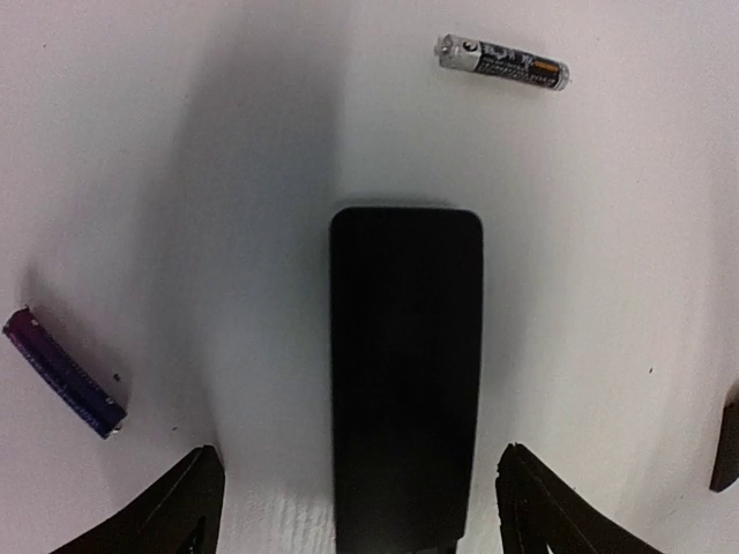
Q: What distance separates the purple battery seen at (64,372) from the camera (centimetres)?
A: 8.3 cm.
Q: distance from camera to pixel (430,169) (centimetres)?
A: 10.5 cm.
Q: Give me the depth of the black remote seen at (404,381). [centimetres]
A: 9.2 cm.
Q: please estimate depth for pixel (35,229)
[centimetres]
A: 8.7 cm.
Q: Depth ordering question: pixel (240,323) in front of pixel (664,200) relative to the camera?
A: Yes.
